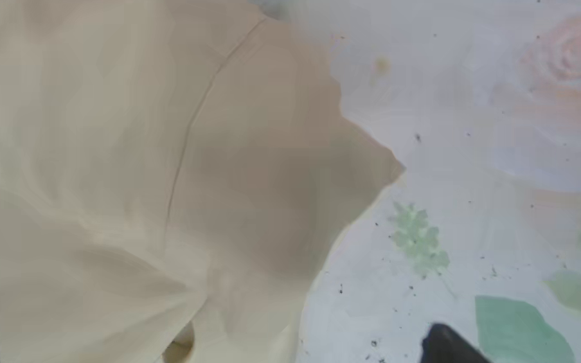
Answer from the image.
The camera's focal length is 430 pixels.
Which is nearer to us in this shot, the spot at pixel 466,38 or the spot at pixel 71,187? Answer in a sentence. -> Of the two, the spot at pixel 466,38 and the spot at pixel 71,187, the one nearest the camera is the spot at pixel 71,187.
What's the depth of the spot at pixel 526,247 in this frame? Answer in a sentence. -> As far as I can tell, the spot at pixel 526,247 is 23.2 cm from the camera.
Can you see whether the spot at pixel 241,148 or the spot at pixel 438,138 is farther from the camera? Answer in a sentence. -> Between the spot at pixel 241,148 and the spot at pixel 438,138, the one lying at greater depth is the spot at pixel 438,138.
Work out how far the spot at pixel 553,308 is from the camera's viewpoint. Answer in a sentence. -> Along the camera's viewing axis, the spot at pixel 553,308 is 23.2 cm out.
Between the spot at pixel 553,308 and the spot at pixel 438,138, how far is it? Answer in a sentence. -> From the spot at pixel 438,138 to the spot at pixel 553,308 it is 8.4 cm.
